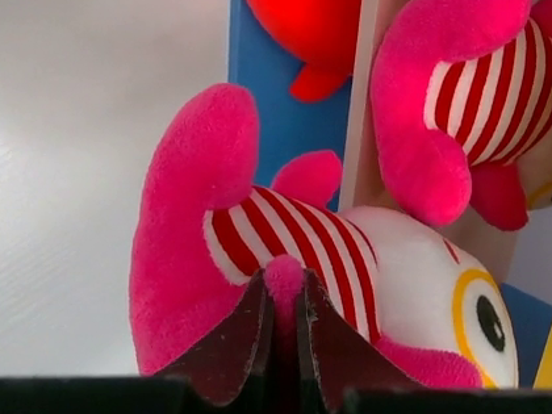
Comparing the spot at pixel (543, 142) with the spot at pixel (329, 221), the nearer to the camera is the spot at pixel (329, 221).
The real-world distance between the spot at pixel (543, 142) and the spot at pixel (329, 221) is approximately 5.8 inches.
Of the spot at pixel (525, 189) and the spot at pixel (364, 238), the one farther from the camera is the spot at pixel (525, 189).
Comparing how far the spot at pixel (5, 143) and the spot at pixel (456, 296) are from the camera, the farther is the spot at pixel (5, 143).
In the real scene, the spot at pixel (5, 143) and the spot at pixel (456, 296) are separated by 10.4 inches, point to point.
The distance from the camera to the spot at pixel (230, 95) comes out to 6.3 inches.
